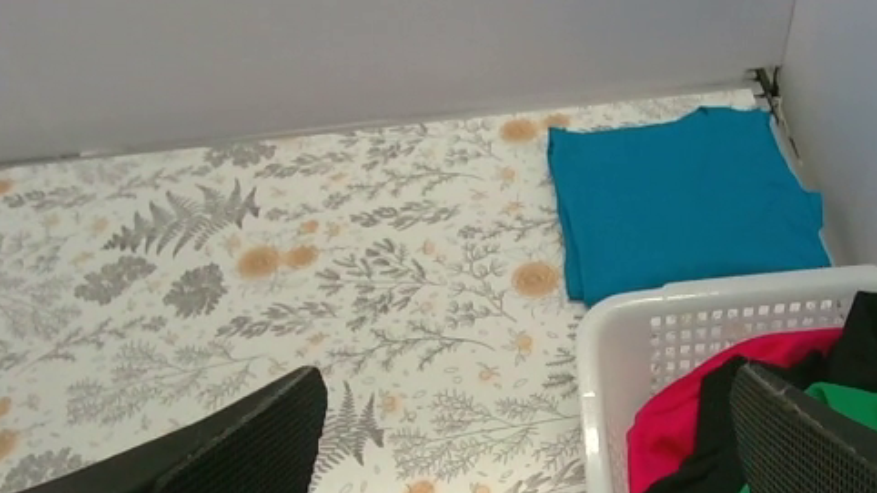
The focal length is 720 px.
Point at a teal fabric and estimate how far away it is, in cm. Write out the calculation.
Position in the image: (692, 197)
Opposite edges: (560, 218), (798, 183)
Span in pixels = √((798 − 560)² + (218 − 183)²) = 241 px
Actual span ≈ 21.3 cm
Distance from the camera = focal length × actual span ÷ span in pixels = 720 × 21.3 ÷ 241 = 63.6 cm
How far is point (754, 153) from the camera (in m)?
0.66
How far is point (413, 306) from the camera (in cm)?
61.7
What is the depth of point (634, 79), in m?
0.78
